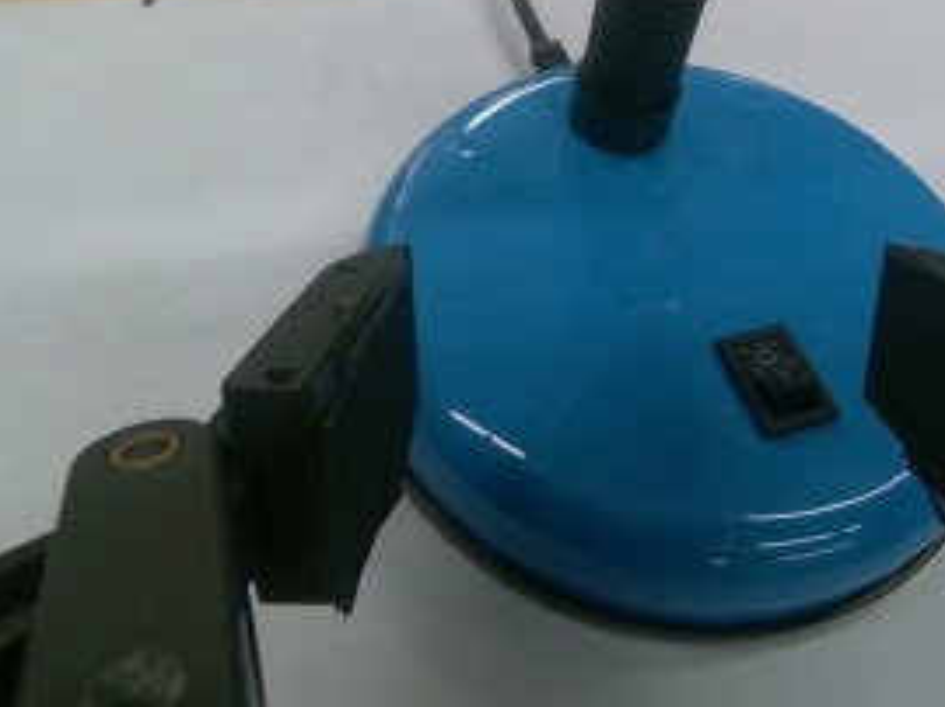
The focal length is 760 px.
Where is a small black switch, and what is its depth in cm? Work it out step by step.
Pixel: (782, 386)
Endpoints: (750, 334), (803, 425)
Size in pixels = √((803 − 750)² + (425 − 334)²) = 105 px
Actual size ≈ 1.9 cm
Depth = focal length × actual size ÷ size in pixels = 760 × 1.9 ÷ 105 = 13.8 cm
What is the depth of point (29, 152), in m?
0.191
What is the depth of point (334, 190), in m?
0.193
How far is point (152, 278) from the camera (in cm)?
17.1
